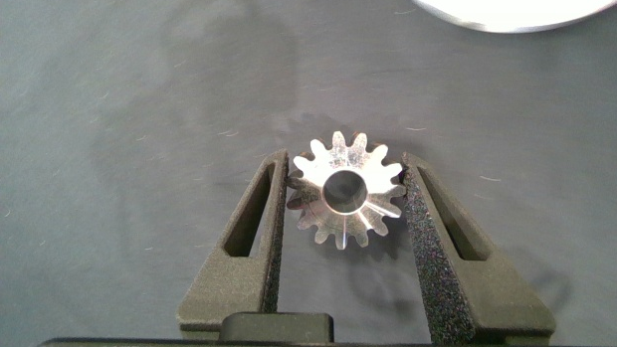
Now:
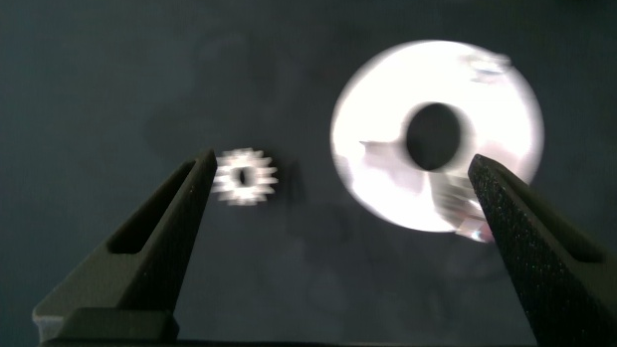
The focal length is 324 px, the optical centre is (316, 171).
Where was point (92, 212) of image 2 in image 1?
out of view
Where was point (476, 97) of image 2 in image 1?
out of view
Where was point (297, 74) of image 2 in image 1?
out of view
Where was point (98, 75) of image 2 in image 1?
out of view
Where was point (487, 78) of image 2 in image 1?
out of view
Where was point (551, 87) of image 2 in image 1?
out of view
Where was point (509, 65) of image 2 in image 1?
out of view
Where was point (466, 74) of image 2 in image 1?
out of view
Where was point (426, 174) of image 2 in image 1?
out of view
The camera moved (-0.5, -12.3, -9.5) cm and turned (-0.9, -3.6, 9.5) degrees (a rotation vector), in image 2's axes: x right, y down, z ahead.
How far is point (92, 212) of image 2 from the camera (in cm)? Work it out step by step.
Same point in image 1: out of view, so can't triangulate
Depth ≈ 27.3 cm
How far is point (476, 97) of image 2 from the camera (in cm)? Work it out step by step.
Same point in image 1: out of view, so can't triangulate
Depth ≈ 22.3 cm
